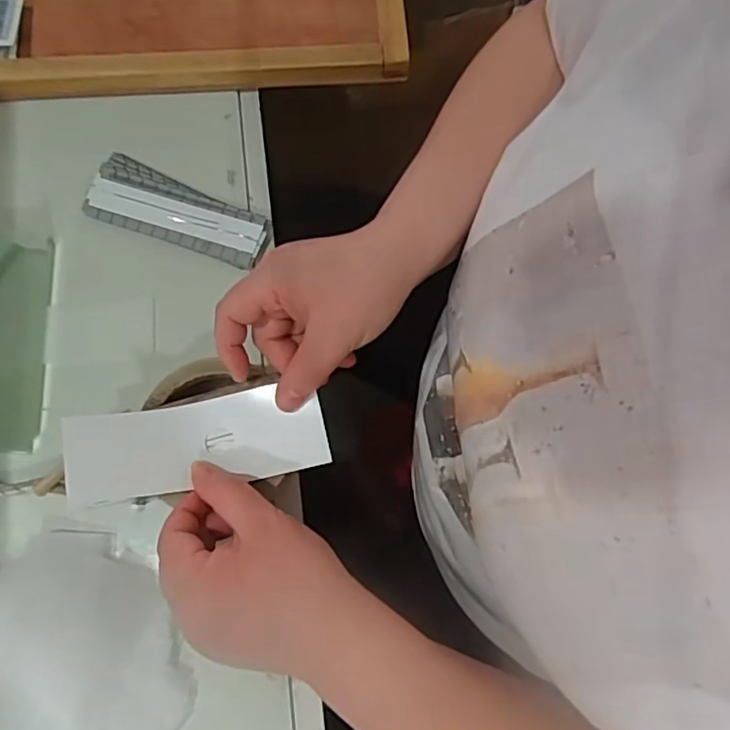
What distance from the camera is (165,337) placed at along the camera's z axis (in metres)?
0.42

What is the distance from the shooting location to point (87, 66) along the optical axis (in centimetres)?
44.4

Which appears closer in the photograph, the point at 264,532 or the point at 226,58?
the point at 264,532

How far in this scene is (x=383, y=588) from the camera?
0.63 metres

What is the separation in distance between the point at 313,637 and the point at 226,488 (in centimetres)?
8.9

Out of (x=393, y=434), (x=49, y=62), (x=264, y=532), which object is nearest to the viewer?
(x=264, y=532)

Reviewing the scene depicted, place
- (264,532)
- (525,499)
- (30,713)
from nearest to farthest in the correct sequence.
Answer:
(525,499)
(264,532)
(30,713)

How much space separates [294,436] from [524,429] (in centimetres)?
13.3

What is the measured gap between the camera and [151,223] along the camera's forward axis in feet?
1.43

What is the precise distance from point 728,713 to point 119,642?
0.31 meters

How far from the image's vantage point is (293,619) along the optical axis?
286mm

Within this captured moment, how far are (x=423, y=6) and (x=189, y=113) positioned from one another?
734 mm

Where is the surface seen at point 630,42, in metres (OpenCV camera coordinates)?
(0.108, -0.133, 0.256)

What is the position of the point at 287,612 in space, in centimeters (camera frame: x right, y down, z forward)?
(-3.7, 11.4, 28.7)

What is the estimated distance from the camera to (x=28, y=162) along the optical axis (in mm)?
454

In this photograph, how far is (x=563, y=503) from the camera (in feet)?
0.88

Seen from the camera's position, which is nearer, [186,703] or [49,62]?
[186,703]

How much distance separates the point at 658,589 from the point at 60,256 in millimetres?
410

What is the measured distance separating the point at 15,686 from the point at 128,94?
412mm

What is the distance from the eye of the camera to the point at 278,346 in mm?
359

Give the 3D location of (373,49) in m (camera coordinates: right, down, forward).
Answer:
(0.005, -0.239, 0.461)

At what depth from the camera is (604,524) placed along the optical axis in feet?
0.82

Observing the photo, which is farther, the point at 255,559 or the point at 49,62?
the point at 49,62
